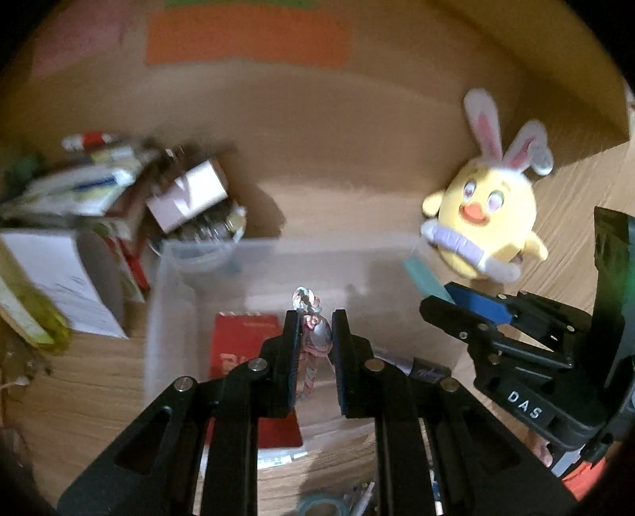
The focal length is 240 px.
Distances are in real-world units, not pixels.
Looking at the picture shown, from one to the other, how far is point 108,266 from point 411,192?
402mm

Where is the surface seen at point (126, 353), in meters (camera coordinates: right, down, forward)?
(-0.184, 0.093, 0.168)

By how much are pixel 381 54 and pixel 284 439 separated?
0.343 metres

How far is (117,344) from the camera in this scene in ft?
0.556

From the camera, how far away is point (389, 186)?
33.7 centimetres

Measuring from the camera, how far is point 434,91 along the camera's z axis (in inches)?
9.20

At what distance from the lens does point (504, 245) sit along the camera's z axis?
9.94 inches

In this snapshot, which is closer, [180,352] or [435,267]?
[180,352]

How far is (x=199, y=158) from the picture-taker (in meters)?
0.188

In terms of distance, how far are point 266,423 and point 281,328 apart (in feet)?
0.293

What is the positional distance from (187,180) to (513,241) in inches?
15.06

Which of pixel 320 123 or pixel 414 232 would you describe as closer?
pixel 320 123

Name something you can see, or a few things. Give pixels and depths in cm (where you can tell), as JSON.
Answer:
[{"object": "tape roll", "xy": [322, 500]}, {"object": "bottle", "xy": [41, 305]}, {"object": "clear plastic bin", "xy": [167, 278]}, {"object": "small pink braided charm", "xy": [314, 337], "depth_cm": 11.8}, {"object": "red booklet", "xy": [238, 349], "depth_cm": 16.3}]

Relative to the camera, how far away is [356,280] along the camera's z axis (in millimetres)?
274

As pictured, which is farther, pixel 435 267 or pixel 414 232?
pixel 414 232

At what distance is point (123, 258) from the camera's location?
0.169 metres

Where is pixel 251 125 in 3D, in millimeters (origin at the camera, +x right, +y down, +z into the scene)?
(-70, -140, 226)

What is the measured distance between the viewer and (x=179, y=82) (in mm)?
165
